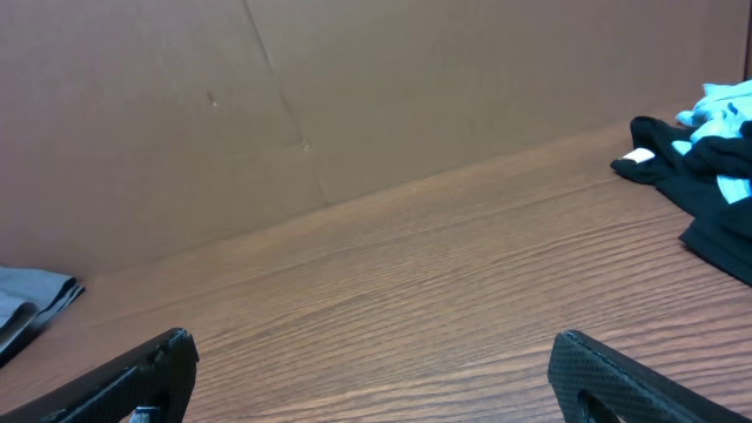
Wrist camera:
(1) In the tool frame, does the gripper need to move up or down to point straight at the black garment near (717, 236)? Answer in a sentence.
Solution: It's down.
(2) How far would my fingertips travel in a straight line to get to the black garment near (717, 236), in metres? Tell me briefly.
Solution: 0.353 m away.
